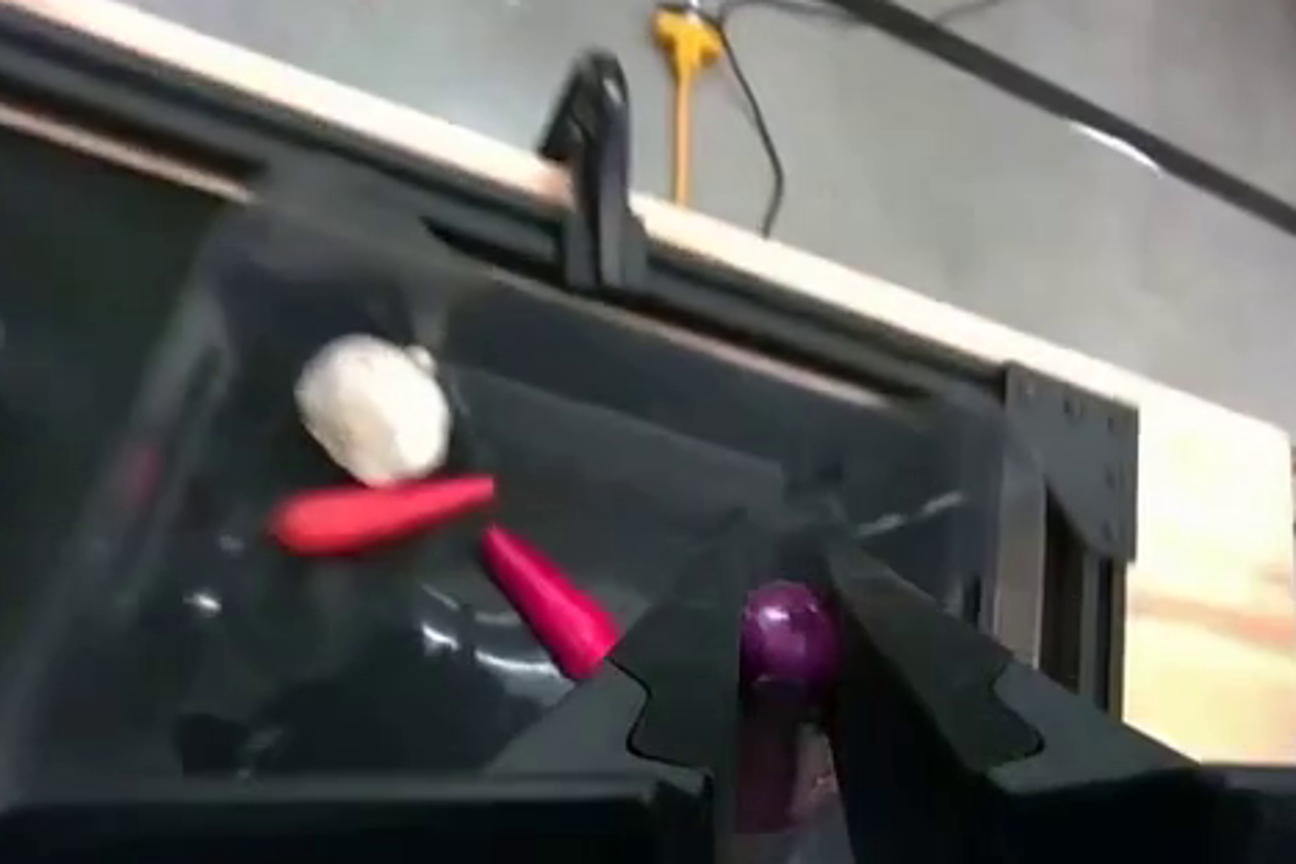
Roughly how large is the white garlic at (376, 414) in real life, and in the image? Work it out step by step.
Actual size: about 3.9 cm
Edge pixels: (346, 337), (401, 479)
Size in the image = sqrt((401 - 346)^2 + (479 - 337)^2) = 152 px
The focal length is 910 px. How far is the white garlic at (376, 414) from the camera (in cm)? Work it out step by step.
Distance = focal length * actual size / size in the image = 910 * 3.9 / 152 = 23.3 cm
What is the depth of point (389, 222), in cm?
19.9
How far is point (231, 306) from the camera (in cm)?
18.7
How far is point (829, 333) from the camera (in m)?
0.304
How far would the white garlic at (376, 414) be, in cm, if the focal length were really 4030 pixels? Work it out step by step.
Distance = focal length * actual size / size in the image = 4030 * 3.9 / 152 = 103.4 cm
